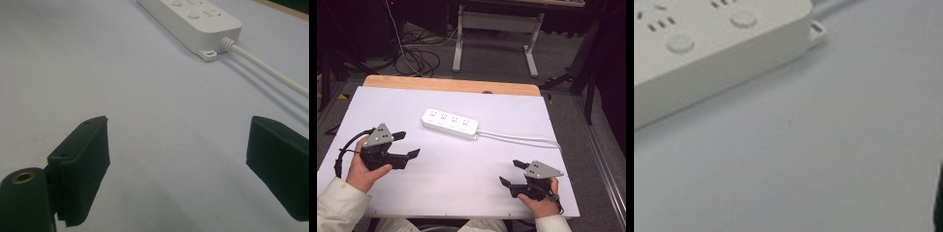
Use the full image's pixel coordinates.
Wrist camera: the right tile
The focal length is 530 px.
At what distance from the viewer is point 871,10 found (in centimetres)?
38.1

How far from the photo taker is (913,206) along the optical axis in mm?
266

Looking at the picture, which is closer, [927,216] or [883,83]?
[927,216]

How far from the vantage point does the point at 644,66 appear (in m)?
0.277

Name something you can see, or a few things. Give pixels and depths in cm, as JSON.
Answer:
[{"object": "strip", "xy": [635, 61], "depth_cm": 28.0}]

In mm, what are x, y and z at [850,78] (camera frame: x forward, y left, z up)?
(330, -36, 22)

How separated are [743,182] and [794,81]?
8.4cm

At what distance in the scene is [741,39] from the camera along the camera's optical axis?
299 millimetres

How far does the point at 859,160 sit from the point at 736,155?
0.215ft

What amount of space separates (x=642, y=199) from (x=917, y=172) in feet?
0.470

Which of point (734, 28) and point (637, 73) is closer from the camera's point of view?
point (637, 73)

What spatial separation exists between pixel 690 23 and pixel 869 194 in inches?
5.54

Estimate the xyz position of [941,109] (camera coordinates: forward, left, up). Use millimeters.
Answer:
(316, -87, 3)

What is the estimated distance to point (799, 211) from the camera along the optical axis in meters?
0.258

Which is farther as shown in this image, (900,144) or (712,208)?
(900,144)

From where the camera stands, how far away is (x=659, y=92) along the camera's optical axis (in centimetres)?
28.1

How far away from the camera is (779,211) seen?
0.843ft

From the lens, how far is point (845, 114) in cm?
30.8
